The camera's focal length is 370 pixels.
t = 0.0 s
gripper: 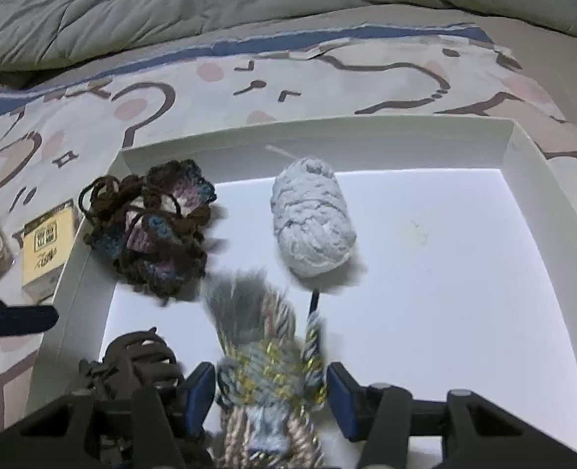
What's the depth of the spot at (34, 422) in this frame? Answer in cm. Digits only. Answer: 6.1
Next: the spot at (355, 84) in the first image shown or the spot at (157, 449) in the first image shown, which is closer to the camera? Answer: spot at (157, 449) in the first image shown
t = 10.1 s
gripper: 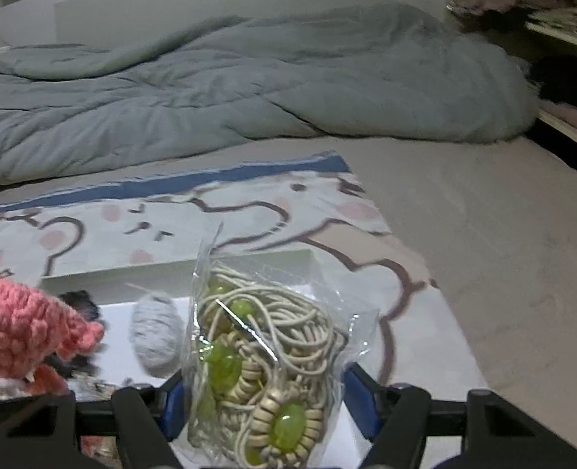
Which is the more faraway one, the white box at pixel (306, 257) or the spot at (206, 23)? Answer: spot at (206, 23)
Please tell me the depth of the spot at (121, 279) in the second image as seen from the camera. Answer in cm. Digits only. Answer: 36.5
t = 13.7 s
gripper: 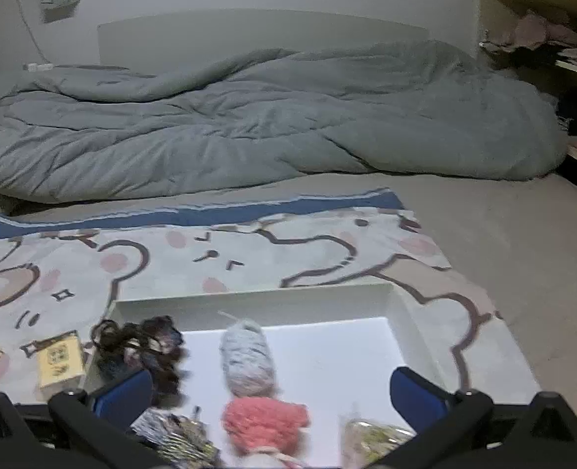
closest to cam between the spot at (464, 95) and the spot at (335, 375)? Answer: spot at (335, 375)
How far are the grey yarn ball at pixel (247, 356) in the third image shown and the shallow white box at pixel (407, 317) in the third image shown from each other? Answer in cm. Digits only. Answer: 16.7
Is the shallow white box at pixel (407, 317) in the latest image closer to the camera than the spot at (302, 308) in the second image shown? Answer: no
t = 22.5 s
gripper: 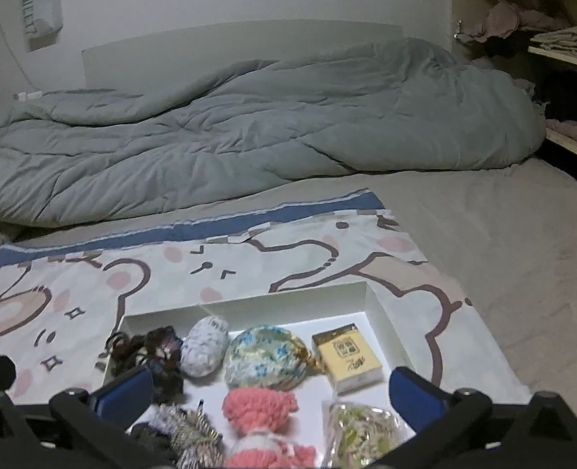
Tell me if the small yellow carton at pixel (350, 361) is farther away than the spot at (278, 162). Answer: no
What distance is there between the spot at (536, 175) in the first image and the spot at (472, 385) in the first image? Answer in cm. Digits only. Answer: 15.6
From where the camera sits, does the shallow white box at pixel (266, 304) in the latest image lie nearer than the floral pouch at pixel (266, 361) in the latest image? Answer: no
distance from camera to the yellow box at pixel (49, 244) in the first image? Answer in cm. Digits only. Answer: 24.0
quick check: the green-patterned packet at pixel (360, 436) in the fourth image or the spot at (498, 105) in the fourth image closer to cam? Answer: green-patterned packet at pixel (360, 436) in the fourth image
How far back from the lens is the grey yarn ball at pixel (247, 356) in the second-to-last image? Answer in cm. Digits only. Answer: 31.3
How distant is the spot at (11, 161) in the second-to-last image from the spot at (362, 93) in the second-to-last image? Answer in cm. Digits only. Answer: 90.2
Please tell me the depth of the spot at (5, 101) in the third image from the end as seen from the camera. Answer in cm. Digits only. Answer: 68.3
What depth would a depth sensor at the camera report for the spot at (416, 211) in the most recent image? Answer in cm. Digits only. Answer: 71.6
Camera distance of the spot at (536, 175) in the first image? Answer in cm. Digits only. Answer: 21.9
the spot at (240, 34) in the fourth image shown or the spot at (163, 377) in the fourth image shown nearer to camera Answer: spot at (163, 377) in the fourth image shown
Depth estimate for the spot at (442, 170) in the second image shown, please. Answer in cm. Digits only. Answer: 69.7
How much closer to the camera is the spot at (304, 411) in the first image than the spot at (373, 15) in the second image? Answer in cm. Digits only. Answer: 85.1
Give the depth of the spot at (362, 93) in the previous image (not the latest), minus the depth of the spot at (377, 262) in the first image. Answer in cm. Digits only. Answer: 74.1
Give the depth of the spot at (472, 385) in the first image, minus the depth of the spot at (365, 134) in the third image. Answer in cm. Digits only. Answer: -63.3
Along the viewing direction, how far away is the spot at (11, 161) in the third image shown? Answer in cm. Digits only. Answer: 62.3
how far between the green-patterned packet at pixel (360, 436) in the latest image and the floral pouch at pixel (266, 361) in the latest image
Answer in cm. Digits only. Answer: 12.8
